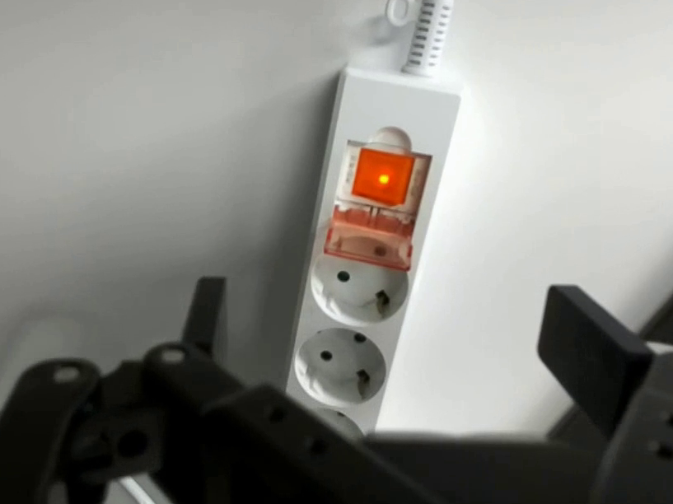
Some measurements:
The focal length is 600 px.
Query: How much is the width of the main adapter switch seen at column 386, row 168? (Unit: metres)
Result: 0.022 m
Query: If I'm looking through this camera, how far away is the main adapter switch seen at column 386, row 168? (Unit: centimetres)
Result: 23.6 cm
